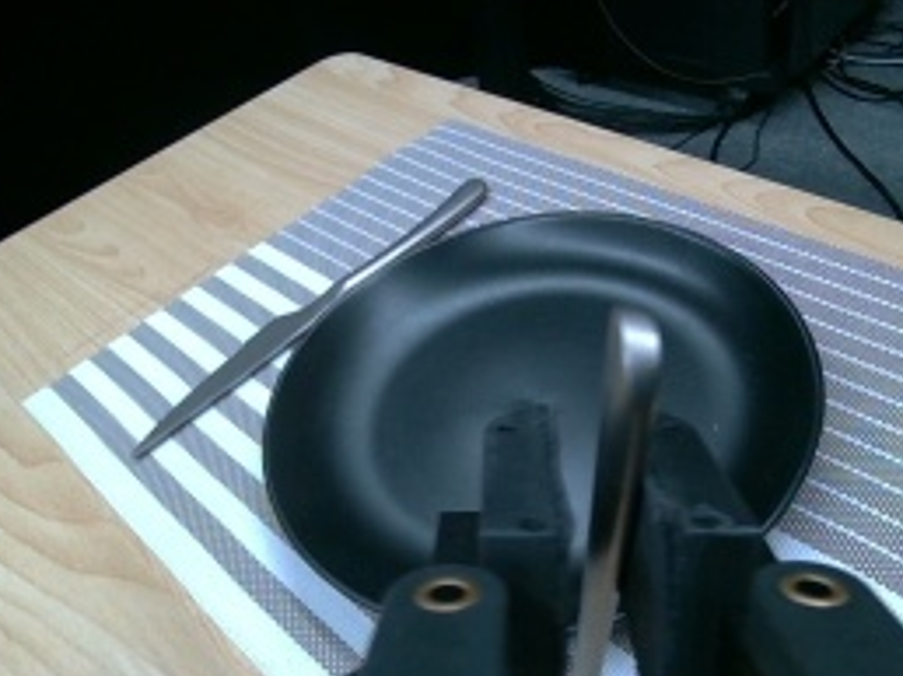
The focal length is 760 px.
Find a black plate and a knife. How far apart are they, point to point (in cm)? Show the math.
Black plate: at (467, 338), depth ≈ 34.0 cm
Knife: at (271, 338), depth ≈ 37.3 cm
Difference across the image ≈ 9.8 cm
Depth difference = 37.3 - 34.0 = 3.3 cm
Total distance = sqrt(difference across the image^2 + depth difference^2) = sqrt(9.8^2 + 3.3^2) = 10.3 cm
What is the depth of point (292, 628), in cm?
27.1
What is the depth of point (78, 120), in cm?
115.8
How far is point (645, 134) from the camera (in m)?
1.618
